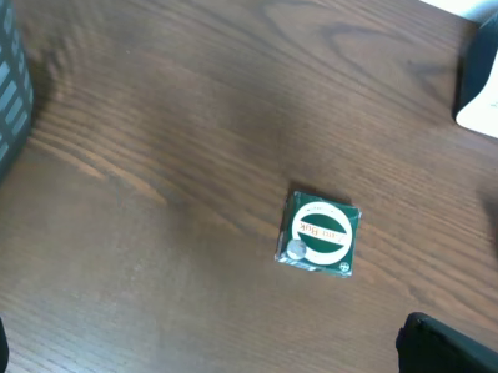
sideways offset the green packet vs gripper
Say it as you would aloud.
Answer: Right: four inches.
Still short of the green packet after the jaws advance 5 inches straight ahead?
Answer: Yep.
